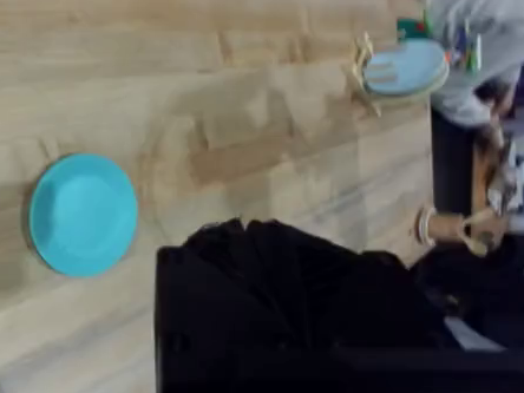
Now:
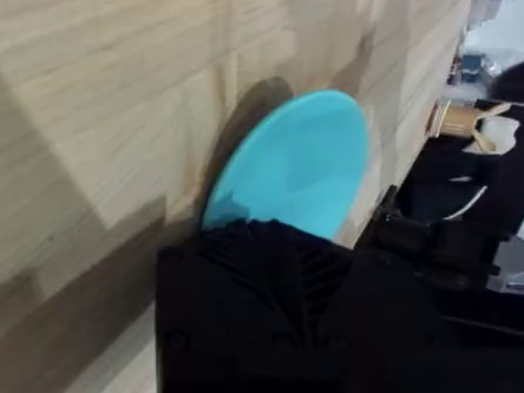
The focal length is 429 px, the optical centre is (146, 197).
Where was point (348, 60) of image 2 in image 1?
[187, 151]
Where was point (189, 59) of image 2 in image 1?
[15, 132]
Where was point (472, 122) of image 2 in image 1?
[457, 226]
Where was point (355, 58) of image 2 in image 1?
[199, 151]
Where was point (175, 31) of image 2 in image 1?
[3, 121]
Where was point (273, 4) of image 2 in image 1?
[79, 114]
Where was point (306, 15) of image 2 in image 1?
[116, 122]
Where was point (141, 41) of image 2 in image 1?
out of view
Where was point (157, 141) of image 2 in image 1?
out of view
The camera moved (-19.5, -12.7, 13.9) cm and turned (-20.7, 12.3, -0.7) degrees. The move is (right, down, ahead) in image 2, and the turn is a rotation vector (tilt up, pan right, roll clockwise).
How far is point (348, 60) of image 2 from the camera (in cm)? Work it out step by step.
Same point in image 1: (187, 151)
Lens distortion: small
Corrected for the turn = (187, 151) rotated by (20.7, -12.3, 0.7) degrees = (95, -21)
Shift in x = 95 − 348 = -253 px
Pixels from centre = 95 − 146 = -51 px
Depth = (focal length × move right − pixels from centre × move ahead) ÷ shift = (429 × (-19.5) − (-51) × 13.9) ÷ (-253) = (-8365.5 − (-708.9)) ÷ (-253) = -7656.6 ÷ (-253) = 30.3 cm
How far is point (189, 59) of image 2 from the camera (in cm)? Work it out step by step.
Same point in image 1: (15, 132)
Lens distortion: small
Corrected for the turn = (15, 132) rotated by (20.7, -12.3, 0.7) degrees = (-122, -65)
Shift in x = -122 − 189 = -311 px
Pixels from centre = -122 − 146 = -268 px
Depth = (focal length × move right − pixels from centre × move ahead) ÷ shift = (429 × (-19.5) − (-268) × 13.9) ÷ (-311) = (-8365.5 − (-3725.2)) ÷ (-311) = -4640.3 ÷ (-311) = 14.9 cm
